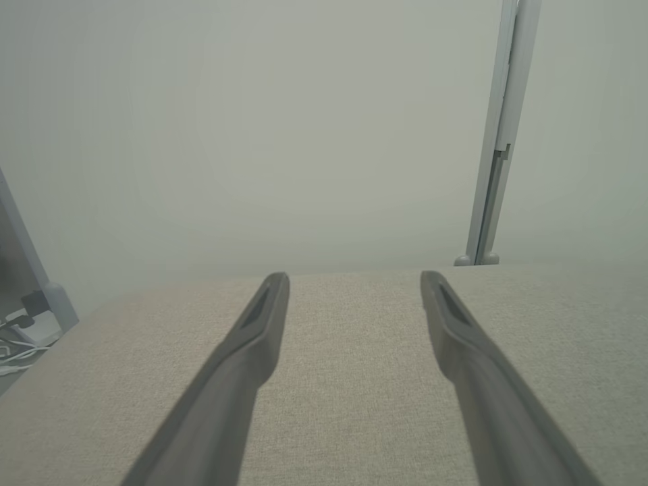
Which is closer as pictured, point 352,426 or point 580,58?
point 352,426

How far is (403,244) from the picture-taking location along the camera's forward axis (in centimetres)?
76.7

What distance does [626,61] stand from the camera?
606 millimetres

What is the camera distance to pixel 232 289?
1.523ft

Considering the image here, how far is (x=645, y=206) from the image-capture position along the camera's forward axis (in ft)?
2.371

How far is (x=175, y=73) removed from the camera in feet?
2.039

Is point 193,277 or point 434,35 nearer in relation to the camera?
point 434,35

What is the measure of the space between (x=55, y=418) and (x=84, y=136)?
0.546 meters

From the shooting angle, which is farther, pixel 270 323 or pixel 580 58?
pixel 580 58

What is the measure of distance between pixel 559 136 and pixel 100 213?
98.1cm

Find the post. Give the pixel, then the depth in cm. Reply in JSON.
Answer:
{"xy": [492, 133], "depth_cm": 67.7}

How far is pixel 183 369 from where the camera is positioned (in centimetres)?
32.6

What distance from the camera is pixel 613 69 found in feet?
2.017

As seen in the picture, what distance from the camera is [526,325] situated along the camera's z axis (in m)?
0.338

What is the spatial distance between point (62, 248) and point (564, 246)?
1.161 metres

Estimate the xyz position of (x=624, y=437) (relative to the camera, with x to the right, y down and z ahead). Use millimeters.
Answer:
(232, 151, 217)

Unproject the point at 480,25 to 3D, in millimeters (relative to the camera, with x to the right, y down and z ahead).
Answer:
(294, -411, 598)

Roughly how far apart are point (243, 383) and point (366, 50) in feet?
2.199
